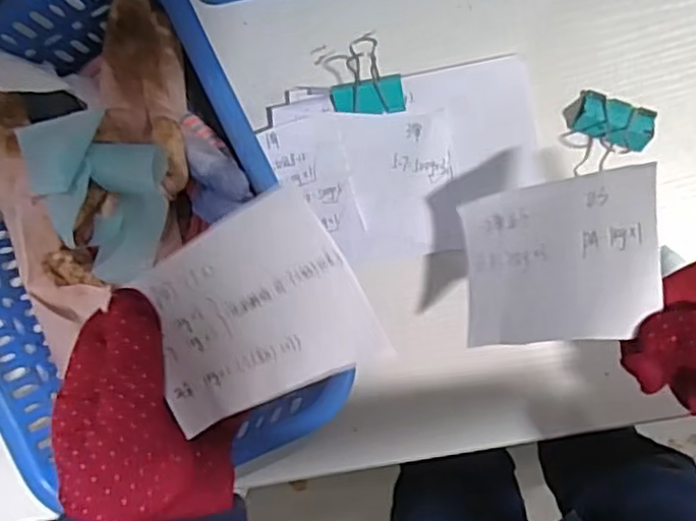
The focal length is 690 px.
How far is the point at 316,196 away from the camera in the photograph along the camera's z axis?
416 mm

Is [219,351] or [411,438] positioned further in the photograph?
[411,438]

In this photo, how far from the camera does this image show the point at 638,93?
1.297 feet

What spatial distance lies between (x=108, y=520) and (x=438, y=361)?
8.72 inches

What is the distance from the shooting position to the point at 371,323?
10.47 inches

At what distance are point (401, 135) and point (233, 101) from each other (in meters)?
0.103

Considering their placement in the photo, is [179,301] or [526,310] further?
[526,310]

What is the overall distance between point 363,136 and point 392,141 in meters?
0.017

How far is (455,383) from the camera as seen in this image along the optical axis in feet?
1.382

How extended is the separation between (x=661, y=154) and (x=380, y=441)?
0.780ft

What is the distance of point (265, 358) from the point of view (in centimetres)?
28.7

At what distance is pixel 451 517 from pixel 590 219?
0.479 meters

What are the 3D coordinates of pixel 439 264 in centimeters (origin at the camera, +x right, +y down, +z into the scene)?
(5.5, 0.2, 41.8)

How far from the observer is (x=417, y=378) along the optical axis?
420 millimetres

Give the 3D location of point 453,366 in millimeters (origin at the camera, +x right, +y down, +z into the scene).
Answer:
(64, 65, 420)

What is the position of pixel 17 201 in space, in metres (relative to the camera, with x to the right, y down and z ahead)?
(-0.189, -0.034, 0.396)

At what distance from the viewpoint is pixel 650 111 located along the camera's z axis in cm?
38.5

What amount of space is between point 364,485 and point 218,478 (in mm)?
986

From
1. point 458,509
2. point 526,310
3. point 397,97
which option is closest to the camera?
point 526,310

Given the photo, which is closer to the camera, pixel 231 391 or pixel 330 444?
pixel 231 391

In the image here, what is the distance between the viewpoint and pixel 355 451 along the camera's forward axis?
1.395 ft

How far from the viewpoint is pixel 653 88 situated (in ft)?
1.291

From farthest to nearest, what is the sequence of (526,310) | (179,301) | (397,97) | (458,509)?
(458,509) → (397,97) → (526,310) → (179,301)
